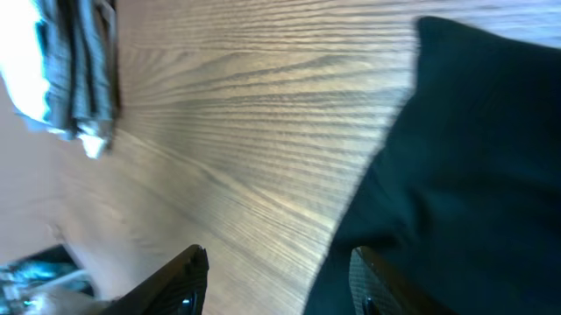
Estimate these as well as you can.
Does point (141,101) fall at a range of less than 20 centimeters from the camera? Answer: no
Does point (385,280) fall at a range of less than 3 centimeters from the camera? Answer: no
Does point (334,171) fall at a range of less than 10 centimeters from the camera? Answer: no
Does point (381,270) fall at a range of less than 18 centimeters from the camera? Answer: yes
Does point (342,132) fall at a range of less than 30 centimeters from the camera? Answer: yes
